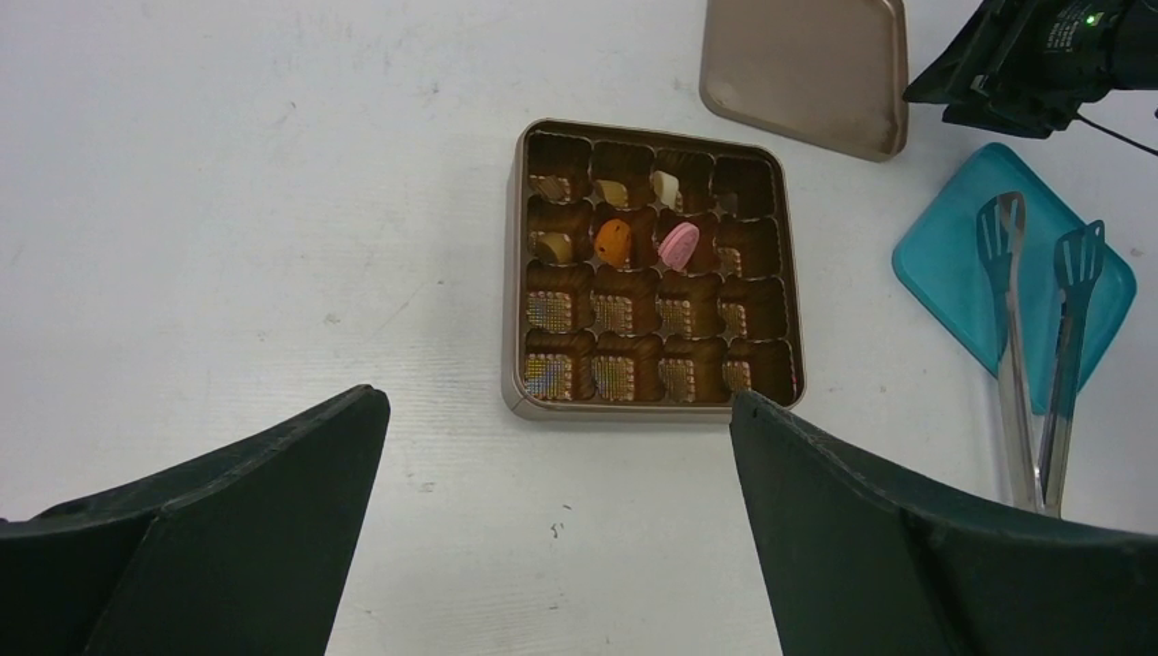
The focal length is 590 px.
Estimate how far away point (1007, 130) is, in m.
0.433
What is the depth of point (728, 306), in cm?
40.8
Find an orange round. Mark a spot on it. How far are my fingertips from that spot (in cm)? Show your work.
Where the fingertips would meet: at (555, 402), depth ~ 14.9 cm
Orange round: at (613, 239), depth ~ 38.6 cm
Ahead = object depth - fingertip depth = 38.6 - 14.9 = 23.7 cm
Right of the fingertips ~ 3.0 cm
Down from the fingertips ~ -7.9 cm
Straight-line distance = sqrt(ahead**2 + right**2 + down**2) = sqrt(23.7**2 + 3.0**2 + (-7.9)**2) = 25.2 cm
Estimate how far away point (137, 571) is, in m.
0.066
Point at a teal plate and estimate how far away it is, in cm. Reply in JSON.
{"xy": [938, 269], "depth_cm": 48.0}
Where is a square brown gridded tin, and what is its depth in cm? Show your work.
Position in the image: (637, 340)
Edges: (652, 418), (658, 132)
Apparent span = sqrt((658 - 652)**2 + (418 - 132)**2) = 286 px
Physical span ~ 18.8 cm
Depth = focal length * physical span / apparent span = 590 * 18.8 / 286 = 38.8 cm
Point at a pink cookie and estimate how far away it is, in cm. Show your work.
Position in the image: (678, 246)
Edges: (668, 264), (691, 224)
Apparent span = sqrt((691 - 668)**2 + (264 - 224)**2) = 46 px
Physical span ~ 3.0 cm
Depth = focal length * physical span / apparent span = 590 * 3.0 / 46 = 38.5 cm
